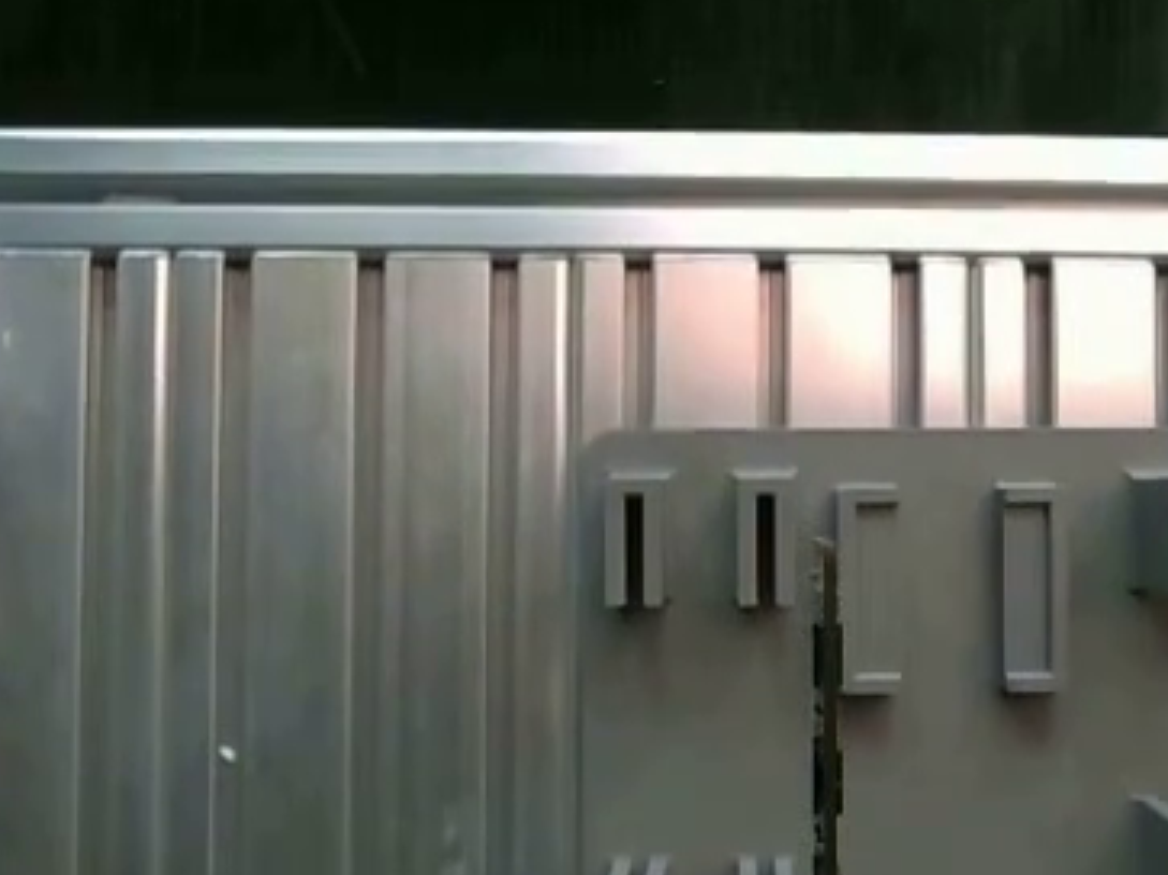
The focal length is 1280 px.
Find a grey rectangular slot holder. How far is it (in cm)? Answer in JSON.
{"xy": [1028, 506], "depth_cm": 36.3}
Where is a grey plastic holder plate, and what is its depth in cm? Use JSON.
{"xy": [1037, 690], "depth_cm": 35.8}
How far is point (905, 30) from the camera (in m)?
1.23
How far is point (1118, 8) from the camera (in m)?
1.23
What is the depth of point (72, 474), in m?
0.37
